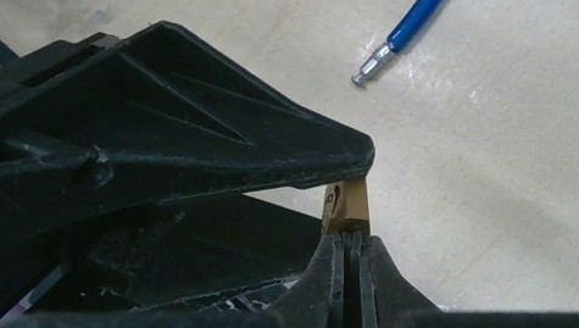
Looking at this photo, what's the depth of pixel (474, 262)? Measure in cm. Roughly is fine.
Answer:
Maybe 30 centimeters.
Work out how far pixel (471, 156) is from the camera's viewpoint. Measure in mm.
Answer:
About 301 millimeters.
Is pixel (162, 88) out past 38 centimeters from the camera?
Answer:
Nope.
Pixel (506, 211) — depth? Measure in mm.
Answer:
It's roughly 289 millimeters from the lens.
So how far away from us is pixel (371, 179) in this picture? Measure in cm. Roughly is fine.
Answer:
The depth is 33 centimeters.
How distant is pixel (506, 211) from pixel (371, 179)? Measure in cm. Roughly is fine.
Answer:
roughly 9 centimeters
